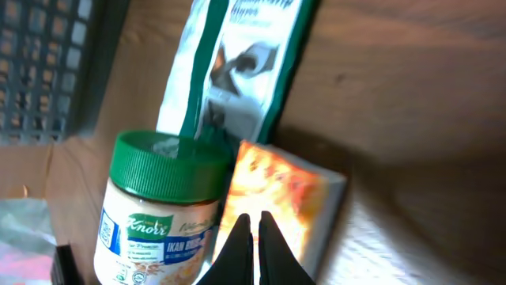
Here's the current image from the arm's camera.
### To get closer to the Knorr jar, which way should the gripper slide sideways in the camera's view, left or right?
Left.

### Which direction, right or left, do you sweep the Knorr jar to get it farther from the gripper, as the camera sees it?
Left.

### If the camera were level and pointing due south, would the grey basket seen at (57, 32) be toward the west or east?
East.

